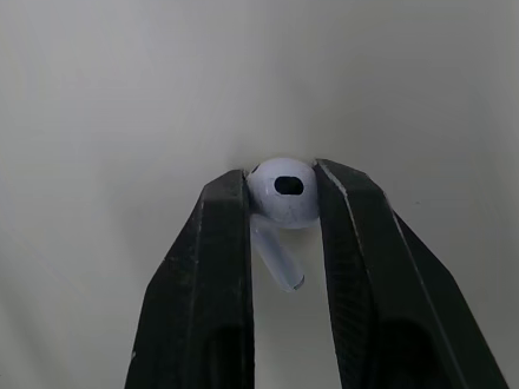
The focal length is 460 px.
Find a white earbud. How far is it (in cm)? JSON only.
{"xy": [282, 185], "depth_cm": 9.5}
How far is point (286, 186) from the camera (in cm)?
9.5
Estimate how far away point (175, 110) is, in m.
0.10
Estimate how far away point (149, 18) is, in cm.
9.4
